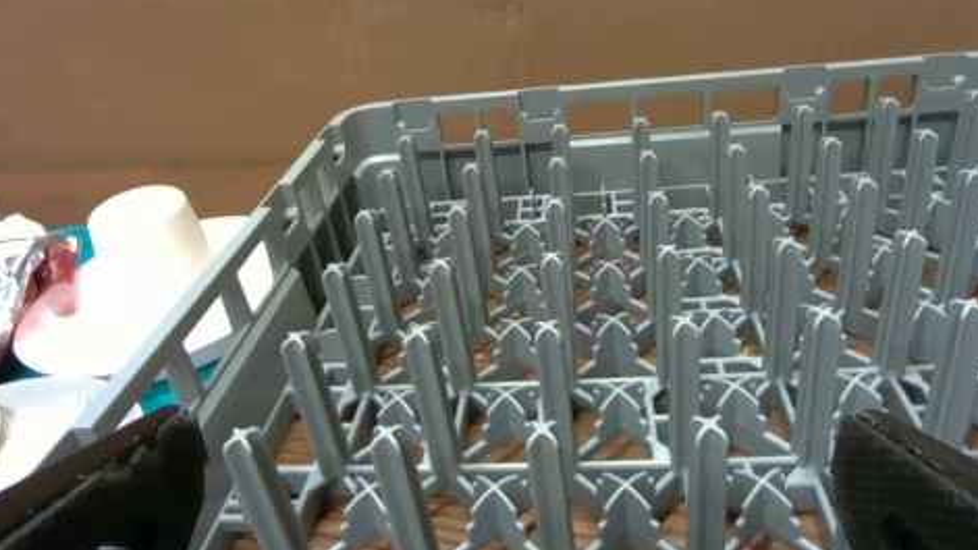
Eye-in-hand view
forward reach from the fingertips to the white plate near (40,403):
21.8 cm
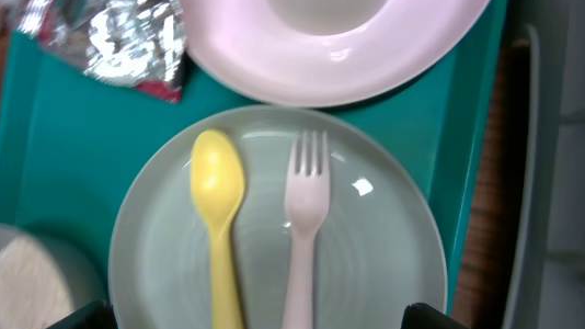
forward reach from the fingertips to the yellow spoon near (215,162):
12.0 cm
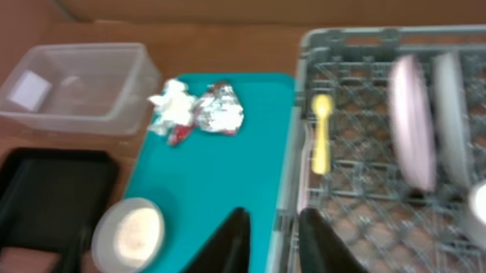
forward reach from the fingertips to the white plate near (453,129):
23.4 cm
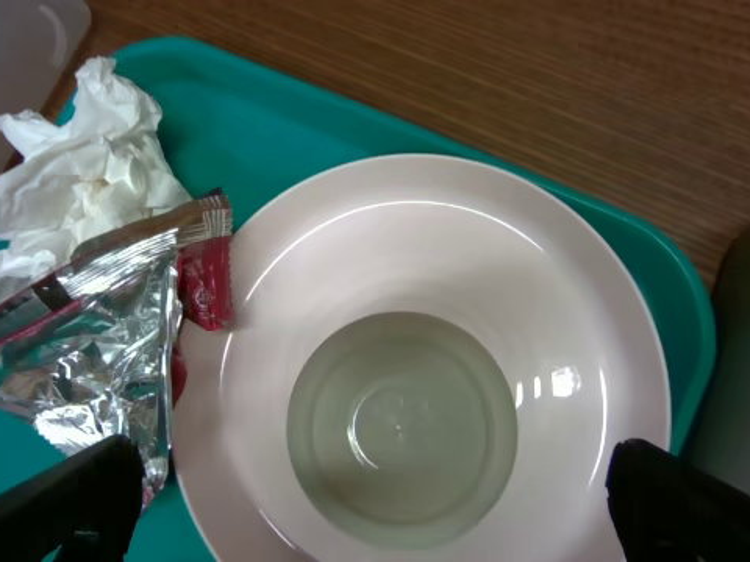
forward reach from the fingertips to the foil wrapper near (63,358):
8.0 cm
